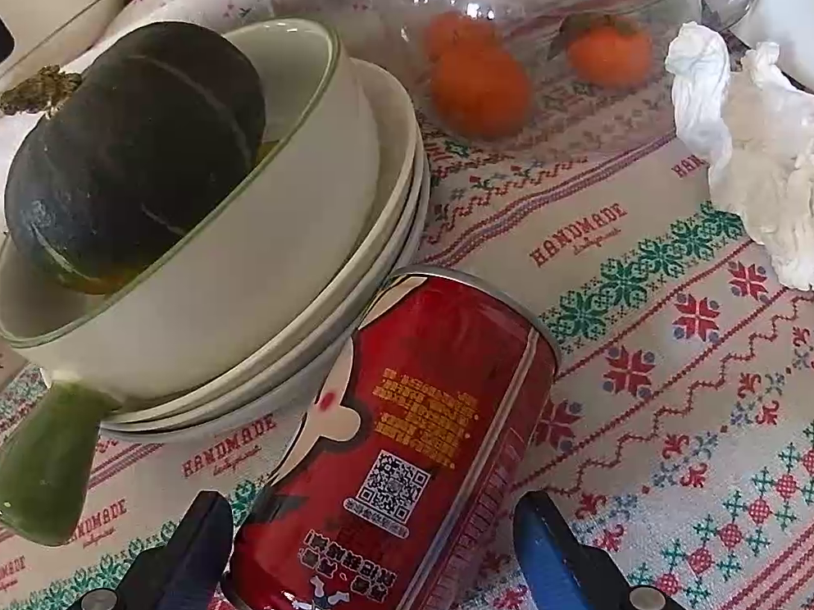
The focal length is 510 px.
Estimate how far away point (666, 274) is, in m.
0.14
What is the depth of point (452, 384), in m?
0.09
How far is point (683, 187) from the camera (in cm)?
15.7
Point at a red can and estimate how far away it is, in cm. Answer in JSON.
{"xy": [370, 525], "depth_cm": 8.5}
